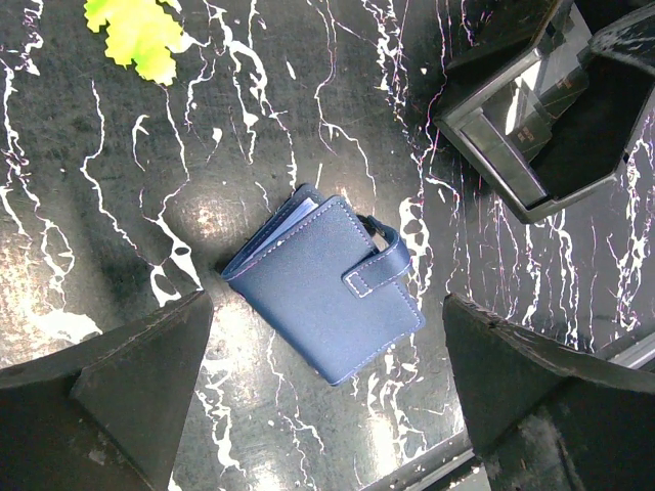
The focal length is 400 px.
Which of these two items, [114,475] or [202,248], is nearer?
[114,475]

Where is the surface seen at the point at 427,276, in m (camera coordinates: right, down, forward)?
(0.074, 0.021, 0.299)

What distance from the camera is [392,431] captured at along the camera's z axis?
29.8 cm

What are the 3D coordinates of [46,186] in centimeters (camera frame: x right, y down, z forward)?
(-13.0, -2.9, 18.2)

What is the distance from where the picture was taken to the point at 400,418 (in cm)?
30.0

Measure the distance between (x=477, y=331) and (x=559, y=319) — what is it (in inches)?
13.08

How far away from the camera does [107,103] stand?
191 mm

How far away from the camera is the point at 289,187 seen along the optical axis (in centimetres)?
24.0

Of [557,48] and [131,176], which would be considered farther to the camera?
[557,48]

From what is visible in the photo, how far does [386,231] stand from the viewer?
24.7cm

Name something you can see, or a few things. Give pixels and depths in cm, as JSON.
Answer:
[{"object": "card holder", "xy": [324, 289], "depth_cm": 23.0}, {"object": "leek", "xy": [138, 36], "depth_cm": 19.2}, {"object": "black tray", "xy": [508, 164], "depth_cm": 27.3}]

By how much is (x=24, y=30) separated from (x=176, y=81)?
0.064m

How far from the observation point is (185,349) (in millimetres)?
123

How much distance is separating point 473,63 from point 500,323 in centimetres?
21.8

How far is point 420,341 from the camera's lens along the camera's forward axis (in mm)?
302

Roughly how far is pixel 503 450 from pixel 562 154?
278 mm

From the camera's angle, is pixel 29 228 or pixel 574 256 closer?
pixel 29 228

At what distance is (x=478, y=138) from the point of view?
26.1cm
